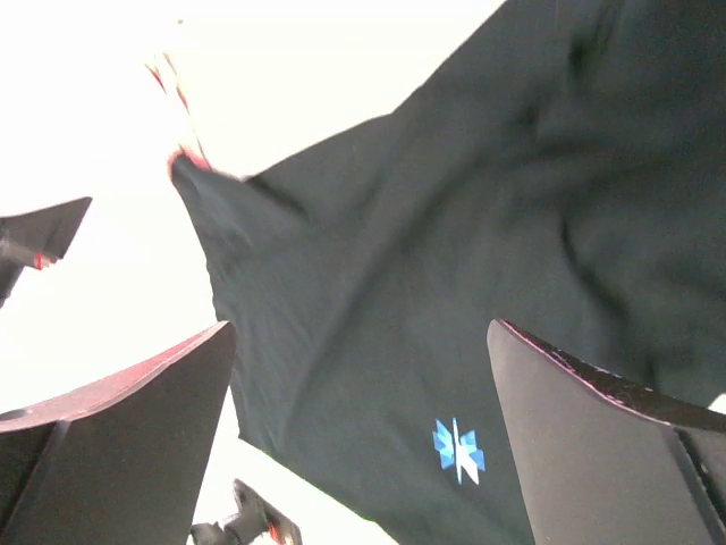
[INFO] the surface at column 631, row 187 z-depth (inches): 9
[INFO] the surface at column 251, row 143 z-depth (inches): 20
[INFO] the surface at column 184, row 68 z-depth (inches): 22
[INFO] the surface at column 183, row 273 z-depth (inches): 28
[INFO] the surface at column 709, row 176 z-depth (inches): 8
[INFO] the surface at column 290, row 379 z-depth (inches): 23
